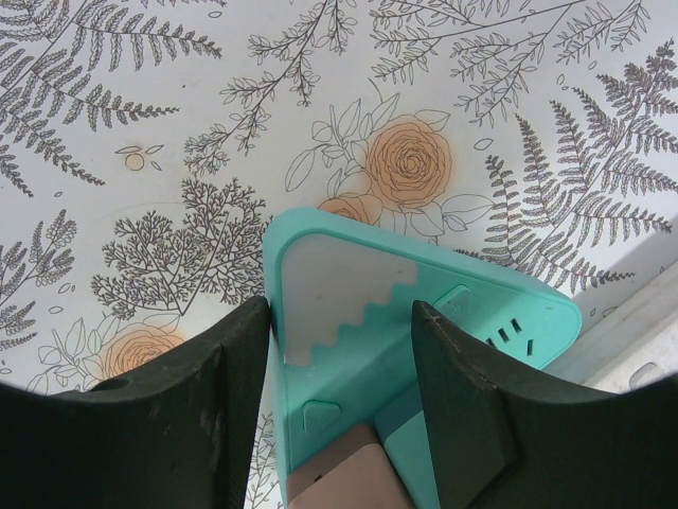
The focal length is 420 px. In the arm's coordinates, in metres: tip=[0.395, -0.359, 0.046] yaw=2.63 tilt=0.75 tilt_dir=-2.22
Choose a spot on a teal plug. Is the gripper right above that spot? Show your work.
Teal plug: at (408, 419)
Spot straight below the gripper: (338, 307)
Gap right in the picture ≈ 0.023 m
Gap up in the picture ≈ -0.037 m
Picture right, in the arm's axes = (cos(yaw), sin(yaw)) = (cos(2.63), sin(2.63)) = (-0.872, 0.490)
Picture up, in the arm's axes = (-sin(yaw), cos(yaw)) = (-0.490, -0.872)
Move = gap right · picture right + gap up · picture up = 0.023 · (-0.872, 0.490) + (-0.037) · (-0.490, -0.872) = (-0.002, 0.044) m
Target = tip + move = (0.395, -0.359) + (-0.002, 0.044) = (0.393, -0.315) m
Distance to move = √((-0.002)² + 0.044²) = 0.044 m
Lined up (within 0.02 m)? 0.044 ≥ 0.02, so no
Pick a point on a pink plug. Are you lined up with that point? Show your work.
Pink plug: at (355, 467)
Spot straight below the gripper: (338, 307)
Gap right in the picture ≈ 0.003 m
Gap up in the picture ≈ -0.051 m
Picture right, in the arm's axes = (cos(yaw), sin(yaw)) = (cos(2.63), sin(2.63)) = (-0.872, 0.490)
Picture up, in the arm's axes = (-sin(yaw), cos(yaw)) = (-0.490, -0.872)
Move = gap right · picture right + gap up · picture up = 0.003 · (-0.872, 0.490) + (-0.051) · (-0.490, -0.872) = (0.022, 0.046) m
Target = tip + move = (0.395, -0.359) + (0.022, 0.046) = (0.417, -0.313) m
Distance to move = √(0.022² + 0.046²) = 0.051 m
Lined up (within 0.02 m)? 0.051 ≥ 0.02, so no
